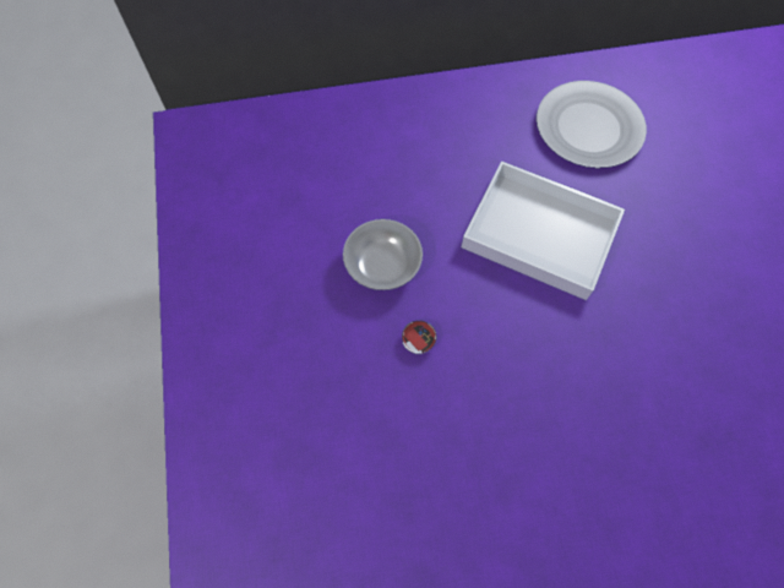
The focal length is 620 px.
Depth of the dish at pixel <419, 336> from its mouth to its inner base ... 0.014 metres
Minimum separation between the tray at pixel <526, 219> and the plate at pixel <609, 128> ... 0.071 metres
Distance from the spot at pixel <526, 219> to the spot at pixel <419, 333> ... 0.283 metres
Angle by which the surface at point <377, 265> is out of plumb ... 90 degrees
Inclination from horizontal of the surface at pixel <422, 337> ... 1 degree
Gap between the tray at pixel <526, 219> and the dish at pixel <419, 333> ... 0.156 metres
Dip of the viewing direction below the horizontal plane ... 65 degrees
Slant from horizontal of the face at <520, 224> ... 0 degrees
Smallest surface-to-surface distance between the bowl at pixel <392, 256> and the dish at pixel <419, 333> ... 0.058 metres
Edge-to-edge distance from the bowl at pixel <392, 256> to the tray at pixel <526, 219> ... 0.073 metres
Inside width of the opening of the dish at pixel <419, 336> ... 0.052 metres
